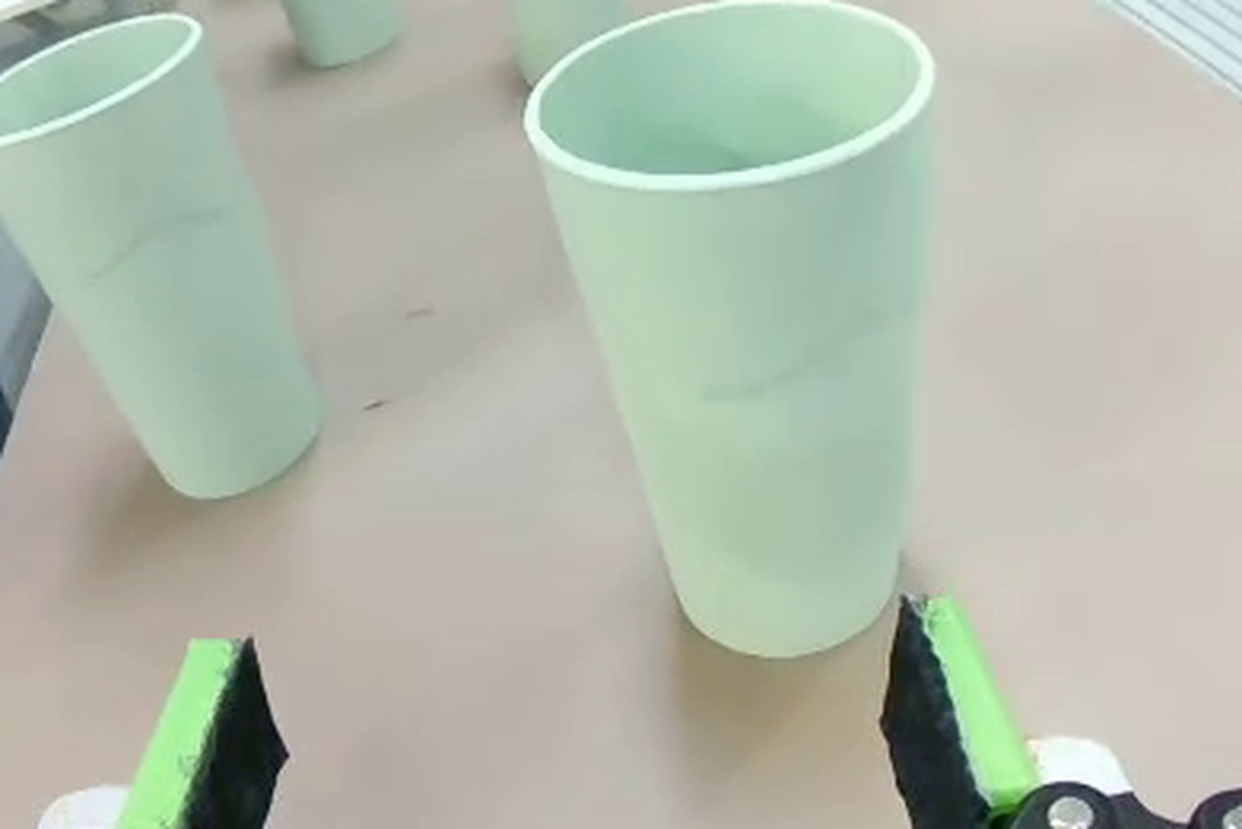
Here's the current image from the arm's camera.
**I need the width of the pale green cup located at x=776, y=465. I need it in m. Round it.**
0.07

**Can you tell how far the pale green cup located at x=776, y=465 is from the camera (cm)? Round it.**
25

